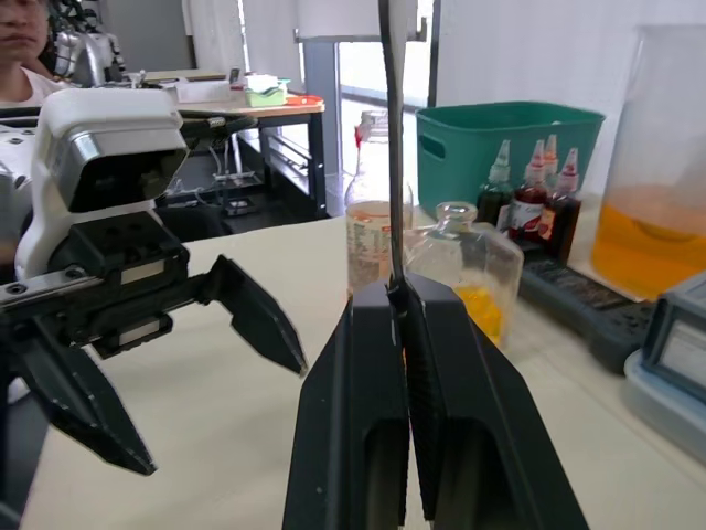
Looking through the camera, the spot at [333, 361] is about 6.9 centimetres away.
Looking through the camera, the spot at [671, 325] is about 29.9 centimetres away.
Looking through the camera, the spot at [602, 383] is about 35.5 centimetres away.
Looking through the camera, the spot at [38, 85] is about 97.1 centimetres away.
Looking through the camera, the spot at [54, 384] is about 14.2 centimetres away.
